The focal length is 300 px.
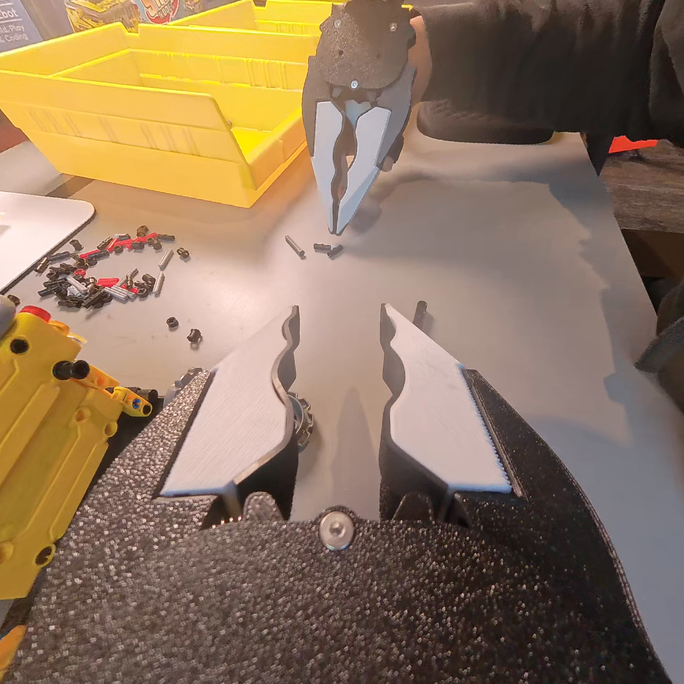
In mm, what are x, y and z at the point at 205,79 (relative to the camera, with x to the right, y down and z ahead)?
(-186, -360, 412)

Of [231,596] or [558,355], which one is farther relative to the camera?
[558,355]

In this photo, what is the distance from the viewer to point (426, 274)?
262 millimetres

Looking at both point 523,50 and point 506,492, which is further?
point 523,50

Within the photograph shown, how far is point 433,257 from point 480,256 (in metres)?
0.043

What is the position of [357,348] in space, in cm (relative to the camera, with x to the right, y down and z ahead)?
(1.2, 0.5, 21.8)

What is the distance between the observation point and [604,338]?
8.59 inches

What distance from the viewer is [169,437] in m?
0.074

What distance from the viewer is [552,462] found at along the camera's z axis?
0.068 meters

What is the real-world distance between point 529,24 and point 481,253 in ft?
0.692

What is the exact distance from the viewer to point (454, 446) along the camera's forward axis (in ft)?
0.234

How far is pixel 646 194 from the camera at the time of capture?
5.141 feet

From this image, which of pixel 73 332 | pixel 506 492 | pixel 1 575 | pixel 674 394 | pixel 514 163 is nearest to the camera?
pixel 506 492

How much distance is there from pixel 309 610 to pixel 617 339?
27.3 cm

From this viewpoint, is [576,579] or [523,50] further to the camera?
[523,50]

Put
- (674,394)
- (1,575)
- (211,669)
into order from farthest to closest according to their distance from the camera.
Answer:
(674,394) → (1,575) → (211,669)

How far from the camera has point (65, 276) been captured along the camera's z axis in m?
0.267

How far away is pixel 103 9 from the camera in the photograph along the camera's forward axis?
40.9cm

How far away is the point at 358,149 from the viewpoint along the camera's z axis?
24.9cm

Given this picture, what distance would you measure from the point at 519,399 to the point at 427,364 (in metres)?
0.132

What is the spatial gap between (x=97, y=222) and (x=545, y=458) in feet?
1.371

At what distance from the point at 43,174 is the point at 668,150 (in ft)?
9.768

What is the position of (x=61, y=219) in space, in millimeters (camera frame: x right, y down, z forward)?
(-288, -127, 313)
